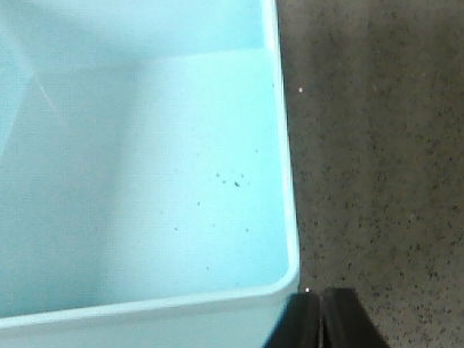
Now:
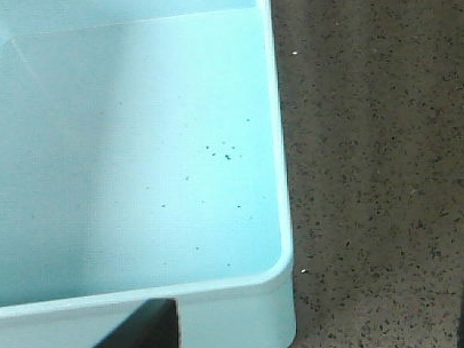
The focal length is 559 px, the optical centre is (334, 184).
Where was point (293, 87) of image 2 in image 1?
[298, 121]
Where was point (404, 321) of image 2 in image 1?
[402, 336]
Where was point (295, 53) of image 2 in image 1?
[300, 90]
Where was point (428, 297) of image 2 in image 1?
[425, 314]
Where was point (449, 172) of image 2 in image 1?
[445, 199]
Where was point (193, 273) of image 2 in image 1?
[203, 291]
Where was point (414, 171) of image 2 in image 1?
[412, 198]
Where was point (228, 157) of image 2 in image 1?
[237, 184]
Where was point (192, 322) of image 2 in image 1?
[205, 327]
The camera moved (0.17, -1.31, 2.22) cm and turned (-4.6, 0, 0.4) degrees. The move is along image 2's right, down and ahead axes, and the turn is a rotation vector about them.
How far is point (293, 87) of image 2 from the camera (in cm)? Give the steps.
Match in image 1: (298, 121)
Lens distortion: small
Corrected for the turn = (298, 121) rotated by (4.6, 0, -0.4) degrees = (297, 75)
Disparity in y = 75 - 87 = -12 px
Pixels from centre = 75 - 184 = -109 px
Depth = (focal length * move down - pixels from centre * move ahead) / disparity = (559 * (-1.31) - (-109) * 2.22) / (-12) = (-732.29 - (-241.98)) / (-12) = -490.31 / (-12) = 40.9 cm
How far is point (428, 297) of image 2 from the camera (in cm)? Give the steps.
Match in image 1: (425, 314)
Lens distortion: small
Corrected for the turn = (425, 314) rotated by (4.6, 0, -0.4) degrees = (424, 267)
Disparity in y = 267 - 297 = -30 px
Pixels from centre = 267 - 184 = 83 px
Depth = (focal length * move down - pixels from centre * move ahead) / disparity = (559 * (-1.31) - 83 * 2.22) / (-30) = (-732.29 - 184.26) / (-30) = -916.55 / (-30) = 30.6 cm
